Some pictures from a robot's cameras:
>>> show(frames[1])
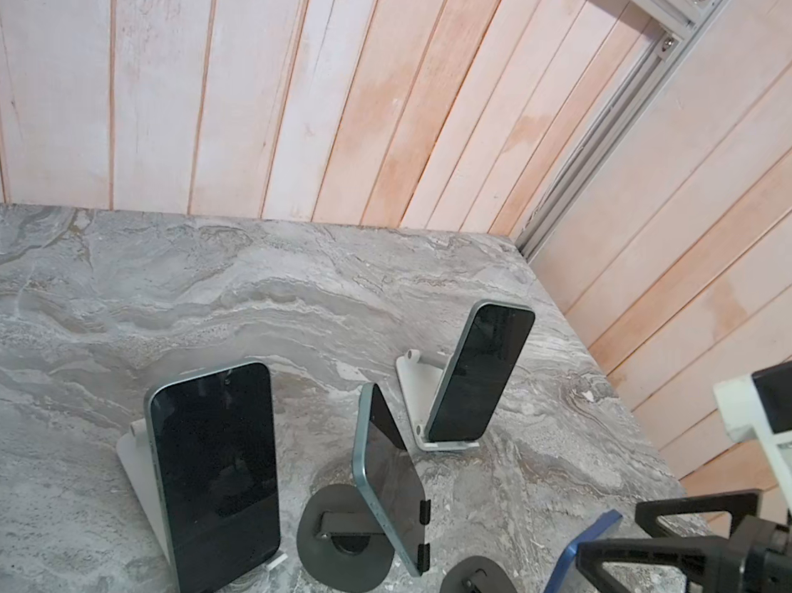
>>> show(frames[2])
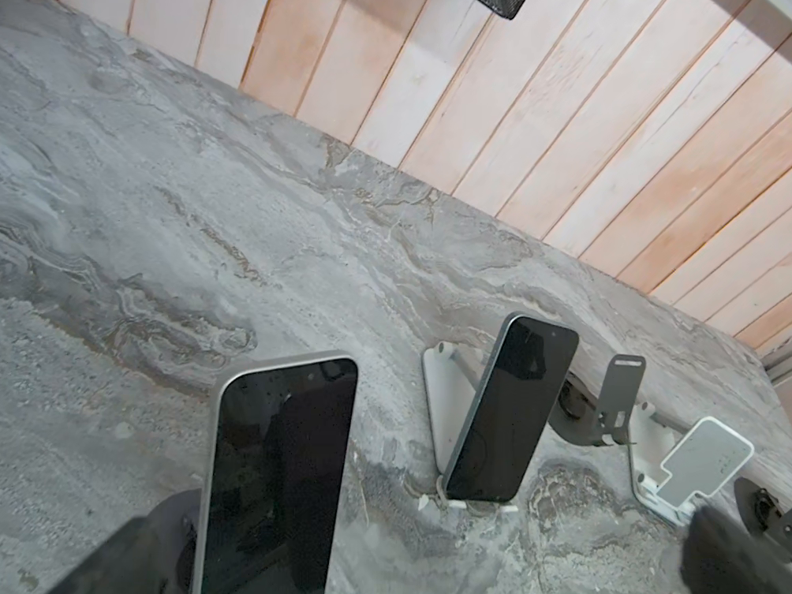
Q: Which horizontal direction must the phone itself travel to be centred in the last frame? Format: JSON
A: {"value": "left"}
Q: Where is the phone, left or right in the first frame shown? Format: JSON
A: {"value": "left"}
